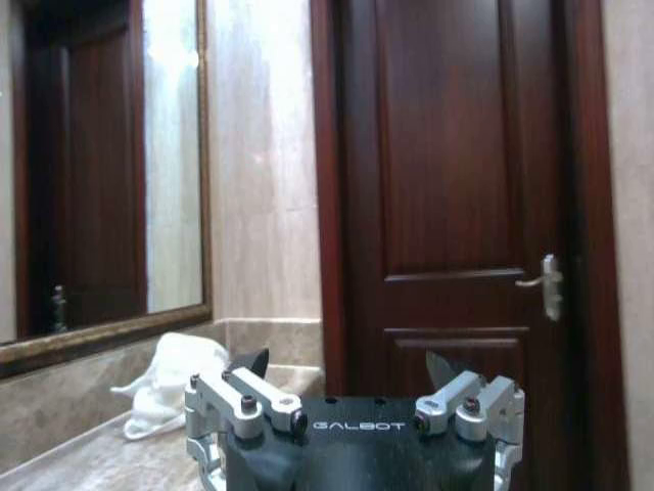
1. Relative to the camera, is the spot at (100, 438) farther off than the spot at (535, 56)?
No.
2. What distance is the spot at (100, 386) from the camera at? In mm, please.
About 758 millimetres.
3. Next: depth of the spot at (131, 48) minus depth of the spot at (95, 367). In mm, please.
About 614 millimetres.
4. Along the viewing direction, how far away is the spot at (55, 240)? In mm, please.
About 1578 millimetres.
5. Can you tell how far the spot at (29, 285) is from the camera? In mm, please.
About 1508 millimetres.
